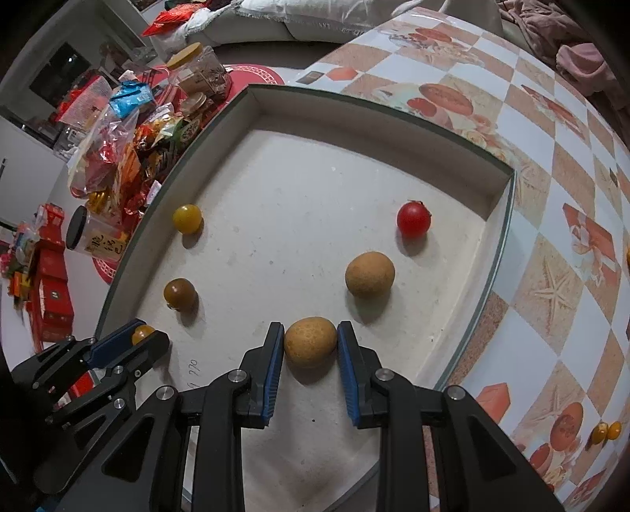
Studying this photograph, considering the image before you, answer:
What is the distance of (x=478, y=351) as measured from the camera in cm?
11.1

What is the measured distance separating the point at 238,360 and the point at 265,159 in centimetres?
14.5

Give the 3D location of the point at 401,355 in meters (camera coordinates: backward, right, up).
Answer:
(-0.120, 0.051, -0.048)

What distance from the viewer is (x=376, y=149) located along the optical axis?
15.1 cm

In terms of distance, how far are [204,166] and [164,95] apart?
663 mm

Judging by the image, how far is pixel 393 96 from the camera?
16.2 cm

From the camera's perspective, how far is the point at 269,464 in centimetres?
12.0

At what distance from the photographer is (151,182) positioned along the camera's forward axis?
41.6 centimetres

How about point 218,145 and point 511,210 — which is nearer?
point 511,210

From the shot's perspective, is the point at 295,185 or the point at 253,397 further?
the point at 295,185

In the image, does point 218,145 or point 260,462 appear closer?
point 260,462

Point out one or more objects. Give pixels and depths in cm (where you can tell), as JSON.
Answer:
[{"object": "checked table", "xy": [551, 165]}, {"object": "red tomato", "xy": [414, 218], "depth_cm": 11.9}]

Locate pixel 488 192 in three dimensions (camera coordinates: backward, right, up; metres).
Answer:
(-0.122, 0.118, 0.051)

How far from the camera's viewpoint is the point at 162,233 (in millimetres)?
169

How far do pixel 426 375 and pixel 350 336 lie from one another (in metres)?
0.051

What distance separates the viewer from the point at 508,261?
11.7 centimetres

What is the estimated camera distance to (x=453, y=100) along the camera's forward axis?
149mm

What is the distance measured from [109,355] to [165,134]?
478 millimetres
